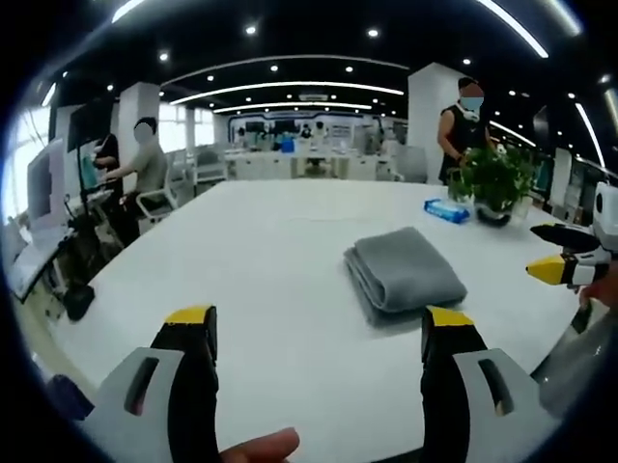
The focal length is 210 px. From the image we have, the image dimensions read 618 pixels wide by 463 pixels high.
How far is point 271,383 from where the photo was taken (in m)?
0.172

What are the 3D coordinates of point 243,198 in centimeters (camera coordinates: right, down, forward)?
(-30.7, -11.9, 81.4)

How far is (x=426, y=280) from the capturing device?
10.56 inches

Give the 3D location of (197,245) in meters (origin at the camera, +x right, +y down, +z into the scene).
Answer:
(-0.297, 0.047, 0.445)

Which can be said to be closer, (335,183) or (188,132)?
(335,183)

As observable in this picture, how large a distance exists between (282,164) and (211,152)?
0.951 meters

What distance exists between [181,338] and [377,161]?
2940 mm

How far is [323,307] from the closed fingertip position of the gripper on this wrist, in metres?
0.183

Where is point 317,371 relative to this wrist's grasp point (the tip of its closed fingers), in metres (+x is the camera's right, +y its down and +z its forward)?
(0.003, 0.115, 0.066)

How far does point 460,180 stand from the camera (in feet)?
2.126

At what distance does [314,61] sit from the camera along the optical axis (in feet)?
10.652

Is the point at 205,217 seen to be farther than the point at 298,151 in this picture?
No

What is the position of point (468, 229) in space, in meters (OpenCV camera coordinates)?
(0.529, 0.009, 0.572)

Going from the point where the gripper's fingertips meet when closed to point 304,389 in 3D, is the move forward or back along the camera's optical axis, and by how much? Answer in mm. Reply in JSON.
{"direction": "forward", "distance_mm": 44}

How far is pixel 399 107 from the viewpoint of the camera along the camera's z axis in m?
4.893

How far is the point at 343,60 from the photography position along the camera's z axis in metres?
3.167

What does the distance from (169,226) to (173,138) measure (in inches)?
204.93

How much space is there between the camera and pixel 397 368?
0.609 ft

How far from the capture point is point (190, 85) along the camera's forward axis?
126.59 inches

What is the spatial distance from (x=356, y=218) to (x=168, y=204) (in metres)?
1.653

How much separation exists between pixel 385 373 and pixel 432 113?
3720mm

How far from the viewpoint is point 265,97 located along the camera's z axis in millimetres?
5016

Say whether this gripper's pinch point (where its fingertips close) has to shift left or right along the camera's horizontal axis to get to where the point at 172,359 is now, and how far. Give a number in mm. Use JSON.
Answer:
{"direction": "left", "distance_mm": 56}

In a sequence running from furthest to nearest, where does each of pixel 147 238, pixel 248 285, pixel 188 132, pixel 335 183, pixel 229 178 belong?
pixel 188 132 > pixel 229 178 > pixel 335 183 > pixel 147 238 > pixel 248 285

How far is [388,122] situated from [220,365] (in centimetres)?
614.3

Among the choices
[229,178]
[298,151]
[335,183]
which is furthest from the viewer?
[298,151]

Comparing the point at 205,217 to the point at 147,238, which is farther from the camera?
the point at 205,217
